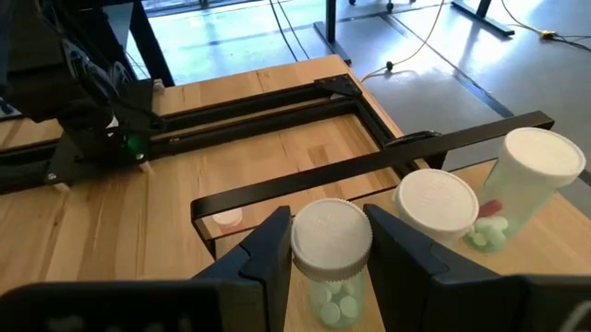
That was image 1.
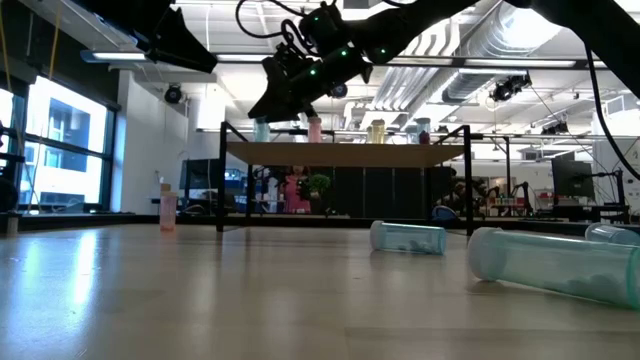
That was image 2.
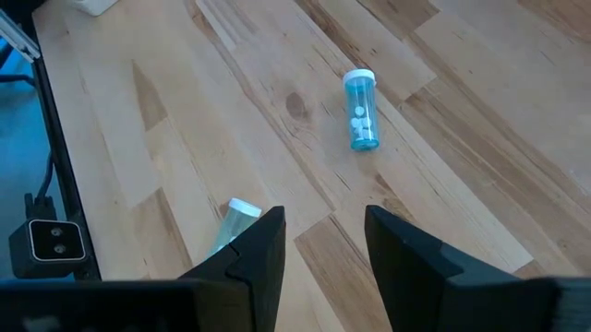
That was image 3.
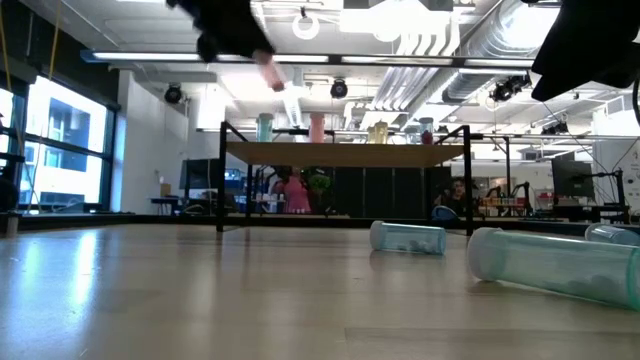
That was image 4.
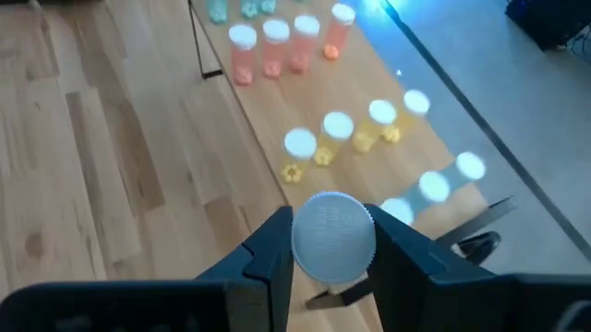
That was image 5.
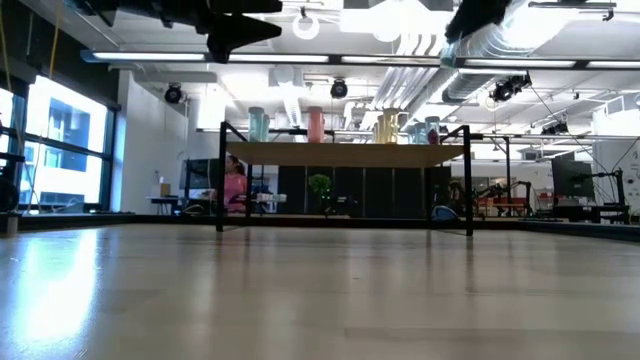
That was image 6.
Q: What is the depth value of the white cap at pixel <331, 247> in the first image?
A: About 0.09 meters
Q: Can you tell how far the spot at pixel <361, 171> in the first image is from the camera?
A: About 0.15 meters
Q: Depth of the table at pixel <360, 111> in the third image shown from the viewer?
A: About 0.24 meters
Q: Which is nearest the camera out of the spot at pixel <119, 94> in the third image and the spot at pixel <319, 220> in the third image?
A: The spot at pixel <319, 220> in the third image
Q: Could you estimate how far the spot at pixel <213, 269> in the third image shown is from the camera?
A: About 0.06 meters
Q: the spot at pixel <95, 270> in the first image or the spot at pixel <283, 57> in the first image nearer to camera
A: The spot at pixel <95, 270> in the first image
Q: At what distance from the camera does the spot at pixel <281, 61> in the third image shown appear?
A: About 0.30 meters
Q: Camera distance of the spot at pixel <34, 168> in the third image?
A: About 0.35 meters
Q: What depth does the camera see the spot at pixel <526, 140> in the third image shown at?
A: About 0.21 meters
